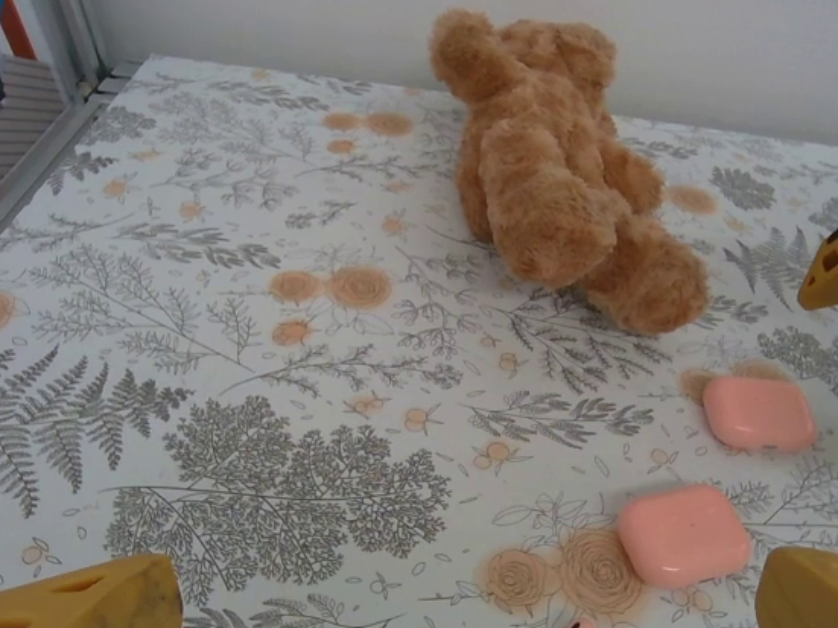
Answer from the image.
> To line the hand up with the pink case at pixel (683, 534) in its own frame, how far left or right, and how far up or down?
right 103 mm; down 121 mm
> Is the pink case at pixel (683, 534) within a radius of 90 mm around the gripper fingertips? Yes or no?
no
